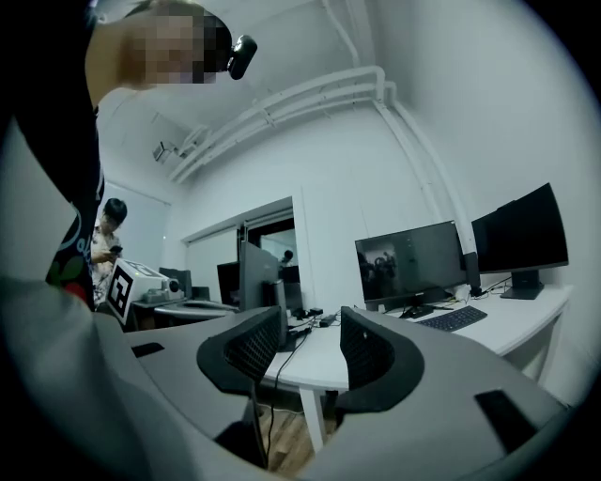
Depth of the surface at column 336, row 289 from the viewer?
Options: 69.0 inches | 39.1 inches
39.1 inches
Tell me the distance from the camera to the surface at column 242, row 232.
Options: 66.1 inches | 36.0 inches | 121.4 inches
66.1 inches
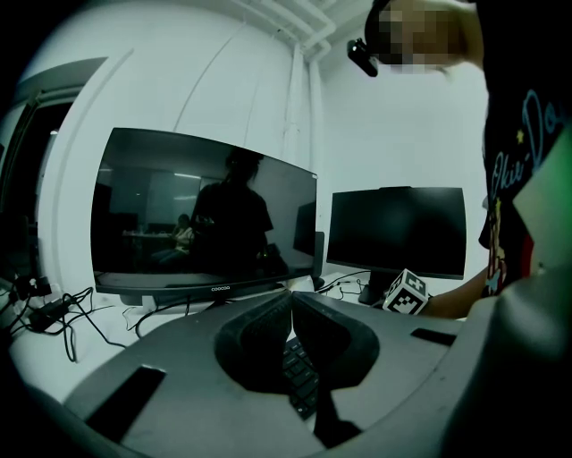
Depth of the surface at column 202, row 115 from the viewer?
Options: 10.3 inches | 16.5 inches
16.5 inches
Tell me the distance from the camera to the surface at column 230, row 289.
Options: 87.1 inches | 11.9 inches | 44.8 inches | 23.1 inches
11.9 inches
